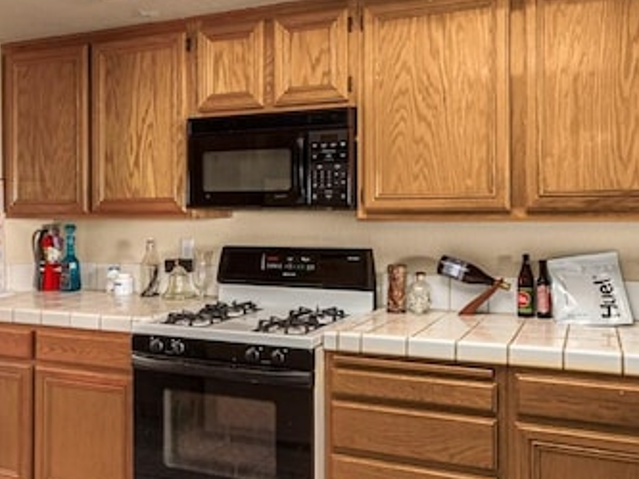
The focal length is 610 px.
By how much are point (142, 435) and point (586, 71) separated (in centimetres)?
208

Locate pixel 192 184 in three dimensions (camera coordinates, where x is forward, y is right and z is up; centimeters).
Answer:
(267, -55, 24)

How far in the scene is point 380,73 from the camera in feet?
7.48

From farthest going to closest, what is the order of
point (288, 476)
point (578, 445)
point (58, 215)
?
point (58, 215) → point (288, 476) → point (578, 445)

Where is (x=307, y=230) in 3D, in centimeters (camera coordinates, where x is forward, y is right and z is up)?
(276, -5, 4)

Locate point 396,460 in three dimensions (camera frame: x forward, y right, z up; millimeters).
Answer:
(2004, 255, -720)

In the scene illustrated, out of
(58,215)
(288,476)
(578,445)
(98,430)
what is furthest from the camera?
(58,215)

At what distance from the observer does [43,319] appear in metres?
2.64

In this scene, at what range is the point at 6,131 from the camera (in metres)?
3.16

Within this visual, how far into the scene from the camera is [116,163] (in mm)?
2863

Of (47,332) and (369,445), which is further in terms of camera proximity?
(47,332)

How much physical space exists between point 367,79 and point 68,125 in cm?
154

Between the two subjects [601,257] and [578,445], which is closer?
[578,445]

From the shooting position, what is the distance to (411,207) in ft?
7.41

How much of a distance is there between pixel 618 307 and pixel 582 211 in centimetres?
39

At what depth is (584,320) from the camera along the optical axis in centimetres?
214

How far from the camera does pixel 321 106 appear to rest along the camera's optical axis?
2.40 m

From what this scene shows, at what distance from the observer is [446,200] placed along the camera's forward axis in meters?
2.20

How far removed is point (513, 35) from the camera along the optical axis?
2.08 meters

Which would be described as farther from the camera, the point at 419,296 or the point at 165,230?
the point at 165,230

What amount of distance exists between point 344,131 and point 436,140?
1.19 ft

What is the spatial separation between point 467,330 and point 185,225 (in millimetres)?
1573

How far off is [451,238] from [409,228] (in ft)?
0.60
